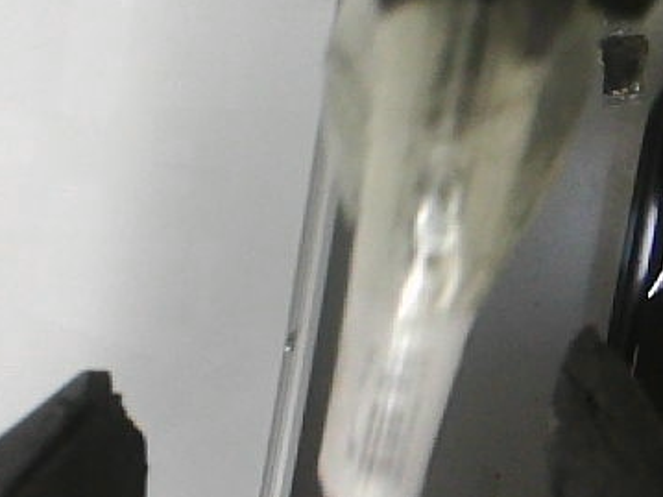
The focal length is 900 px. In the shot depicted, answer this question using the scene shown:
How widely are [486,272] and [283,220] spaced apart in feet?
0.927

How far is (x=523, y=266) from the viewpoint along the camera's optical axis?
3.429 feet

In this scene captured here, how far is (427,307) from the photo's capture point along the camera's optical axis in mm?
97

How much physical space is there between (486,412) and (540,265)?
18.5cm

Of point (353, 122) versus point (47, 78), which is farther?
point (47, 78)

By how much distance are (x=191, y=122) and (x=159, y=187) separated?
0.089ft

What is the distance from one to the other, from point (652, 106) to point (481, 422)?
0.410 metres

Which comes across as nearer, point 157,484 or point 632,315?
point 157,484

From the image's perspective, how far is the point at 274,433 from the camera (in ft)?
1.296

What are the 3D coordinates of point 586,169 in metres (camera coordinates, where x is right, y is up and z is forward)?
(0.290, 0.090, 1.026)

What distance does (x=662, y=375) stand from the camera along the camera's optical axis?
0.909 meters

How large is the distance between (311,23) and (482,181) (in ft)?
0.968

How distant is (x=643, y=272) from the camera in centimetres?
95.7

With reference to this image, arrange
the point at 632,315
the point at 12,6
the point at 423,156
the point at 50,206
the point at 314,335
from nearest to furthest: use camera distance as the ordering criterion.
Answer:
1. the point at 423,156
2. the point at 12,6
3. the point at 50,206
4. the point at 314,335
5. the point at 632,315

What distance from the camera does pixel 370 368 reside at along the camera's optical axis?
0.345 ft

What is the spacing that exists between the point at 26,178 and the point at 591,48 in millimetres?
246

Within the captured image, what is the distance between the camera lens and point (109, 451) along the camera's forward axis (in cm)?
10.8

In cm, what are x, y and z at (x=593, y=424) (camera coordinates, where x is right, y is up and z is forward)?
(3.0, -2.0, 10.4)

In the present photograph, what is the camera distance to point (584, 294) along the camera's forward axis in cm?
103.3

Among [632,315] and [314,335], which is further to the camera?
[632,315]

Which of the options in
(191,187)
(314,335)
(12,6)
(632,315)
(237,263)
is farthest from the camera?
(632,315)

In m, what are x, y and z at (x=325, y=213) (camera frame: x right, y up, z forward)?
(-0.002, 0.015, 0.390)

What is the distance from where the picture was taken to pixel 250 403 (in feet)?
1.257
